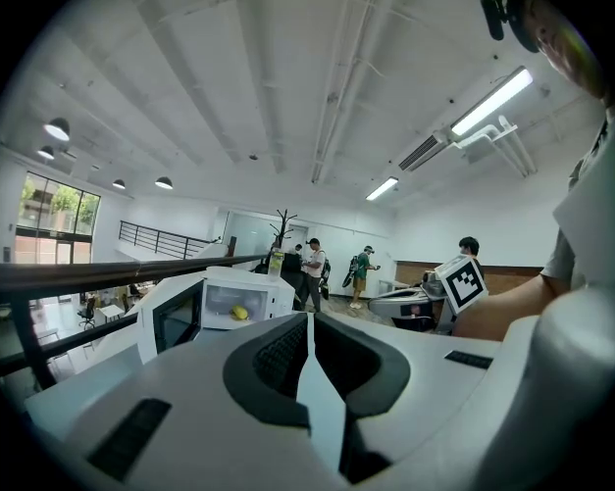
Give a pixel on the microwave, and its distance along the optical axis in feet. (x=214, y=301), 2.5 feet
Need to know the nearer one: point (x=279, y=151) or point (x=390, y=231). Point (x=279, y=151).
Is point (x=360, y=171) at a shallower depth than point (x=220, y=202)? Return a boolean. True
